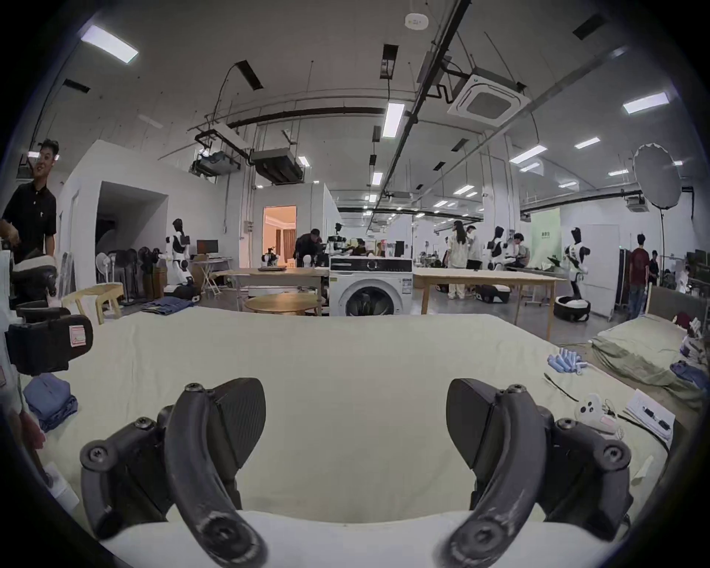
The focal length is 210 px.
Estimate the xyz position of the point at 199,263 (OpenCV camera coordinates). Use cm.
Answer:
(-344.6, -46.9, 383.1)

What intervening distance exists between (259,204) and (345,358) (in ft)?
22.38

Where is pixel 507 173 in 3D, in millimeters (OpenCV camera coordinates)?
(4880, -3552, 4949)

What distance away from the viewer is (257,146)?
5.15m

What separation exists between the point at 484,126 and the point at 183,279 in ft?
28.49

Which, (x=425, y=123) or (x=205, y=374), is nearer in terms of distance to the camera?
(x=205, y=374)

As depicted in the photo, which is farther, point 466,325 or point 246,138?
point 246,138

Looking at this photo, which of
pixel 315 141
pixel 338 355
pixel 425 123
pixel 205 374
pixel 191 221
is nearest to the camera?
pixel 205 374

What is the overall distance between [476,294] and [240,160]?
7255mm

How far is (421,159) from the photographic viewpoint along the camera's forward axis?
7.59 metres

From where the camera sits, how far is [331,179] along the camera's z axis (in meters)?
8.18

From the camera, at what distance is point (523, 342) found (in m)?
0.62

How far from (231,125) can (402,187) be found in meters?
7.07

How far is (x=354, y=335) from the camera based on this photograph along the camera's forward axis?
2.544 feet

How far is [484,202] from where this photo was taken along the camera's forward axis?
18.687 feet

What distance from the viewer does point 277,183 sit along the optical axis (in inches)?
232.80

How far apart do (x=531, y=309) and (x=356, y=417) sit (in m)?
4.32

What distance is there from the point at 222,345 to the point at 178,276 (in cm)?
356.1

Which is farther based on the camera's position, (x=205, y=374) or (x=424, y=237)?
(x=424, y=237)

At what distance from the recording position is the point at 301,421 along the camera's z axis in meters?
0.32

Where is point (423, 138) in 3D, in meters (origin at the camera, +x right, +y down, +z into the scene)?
(2.440, -5.184, 6.067)

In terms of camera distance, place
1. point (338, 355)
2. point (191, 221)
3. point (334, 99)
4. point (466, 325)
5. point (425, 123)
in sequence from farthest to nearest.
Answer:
point (425, 123), point (191, 221), point (334, 99), point (466, 325), point (338, 355)

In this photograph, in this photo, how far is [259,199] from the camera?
5993 millimetres
